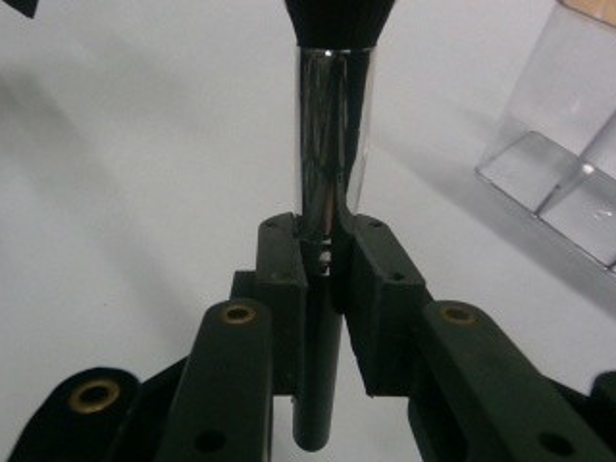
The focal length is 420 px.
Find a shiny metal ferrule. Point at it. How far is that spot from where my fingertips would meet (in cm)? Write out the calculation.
Where the fingertips would meet: at (313, 255), depth ≈ 11.2 cm
Shiny metal ferrule: at (333, 70), depth ≈ 7.3 cm
Forward = object depth - fingertip depth = 7.3 - 11.2 = -3.9 cm
Right of the fingertips ≈ 0.1 cm
Down from the fingertips ≈ -3.5 cm
Total distance = √(forward² + right² + down²) = √((-3.9)² + 0.1² + (-3.5)²) = 5.2 cm
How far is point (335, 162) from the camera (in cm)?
8.2
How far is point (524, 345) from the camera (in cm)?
19.0
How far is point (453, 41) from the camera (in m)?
0.319
